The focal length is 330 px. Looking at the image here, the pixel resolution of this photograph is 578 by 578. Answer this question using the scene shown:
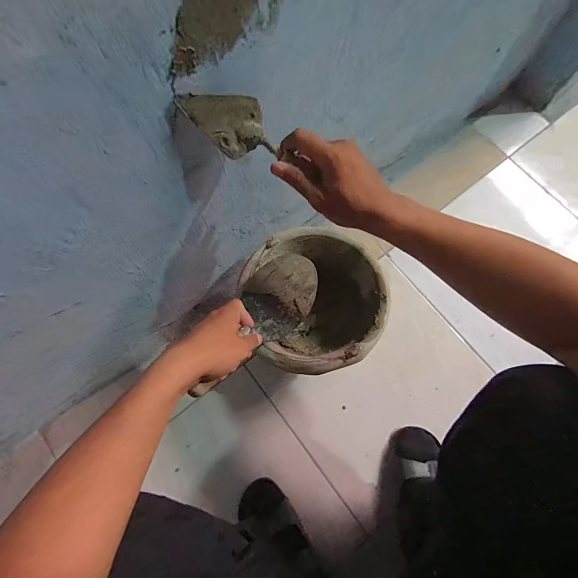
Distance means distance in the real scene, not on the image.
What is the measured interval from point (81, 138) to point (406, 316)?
63.2 cm

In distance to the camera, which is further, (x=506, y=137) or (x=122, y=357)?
(x=506, y=137)

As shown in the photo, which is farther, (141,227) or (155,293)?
(155,293)

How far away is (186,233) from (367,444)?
519mm

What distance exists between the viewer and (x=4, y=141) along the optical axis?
0.247 m

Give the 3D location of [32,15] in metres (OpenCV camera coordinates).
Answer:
(-0.159, -0.171, 0.204)

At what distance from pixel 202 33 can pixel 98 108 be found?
10.6 centimetres

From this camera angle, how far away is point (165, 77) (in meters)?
0.283

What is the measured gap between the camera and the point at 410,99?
61.2 centimetres

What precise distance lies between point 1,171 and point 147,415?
23.2cm

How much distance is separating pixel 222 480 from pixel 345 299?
432mm

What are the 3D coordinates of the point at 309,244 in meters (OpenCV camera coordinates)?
(0.041, -0.088, 0.649)

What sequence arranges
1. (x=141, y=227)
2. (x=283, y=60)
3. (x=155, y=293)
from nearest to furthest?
(x=283, y=60) < (x=141, y=227) < (x=155, y=293)

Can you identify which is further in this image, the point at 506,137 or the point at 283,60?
the point at 506,137

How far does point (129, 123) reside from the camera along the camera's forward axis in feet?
0.974

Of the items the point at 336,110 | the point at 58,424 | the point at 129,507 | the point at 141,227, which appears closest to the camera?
the point at 129,507

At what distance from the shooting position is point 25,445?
0.649 metres

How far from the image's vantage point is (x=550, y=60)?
0.734m

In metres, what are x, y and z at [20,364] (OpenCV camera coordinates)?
(-0.458, 0.129, 0.558)

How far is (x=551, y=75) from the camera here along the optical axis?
759mm

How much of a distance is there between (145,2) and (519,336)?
1.461ft

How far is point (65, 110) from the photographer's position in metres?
0.255

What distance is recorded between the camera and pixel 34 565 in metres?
0.216
